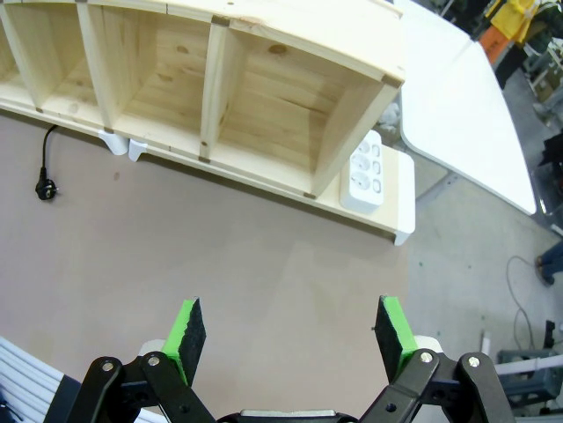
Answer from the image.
Input: Roughly how far is the surface at (347, 262) from the white multi-socket power strip @ (365, 169) in the actual scene? Tell me briefly.
Output: It comes to 0.174 m.
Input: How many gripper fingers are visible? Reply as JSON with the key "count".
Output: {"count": 2}
Input: From the camera's point of view, how much farther is the surface at (428, 108) than the surface at (405, 183)? Tell me briefly.
Output: 0.252 m, approximately.
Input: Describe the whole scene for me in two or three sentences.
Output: A pale wooden shelf unit with open compartments stands along the top of a beige surface, with a white socket block at its right end and a black plug on a cord to the left. Black gripper fingers with green edges reach in from the bottom. To the right there's a white tabletop and a grey floor with some cluttered gear in the background.
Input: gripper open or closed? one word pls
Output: Open
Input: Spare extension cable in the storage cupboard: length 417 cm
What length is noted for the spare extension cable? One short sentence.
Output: The spare extension cable is 417 cm long.
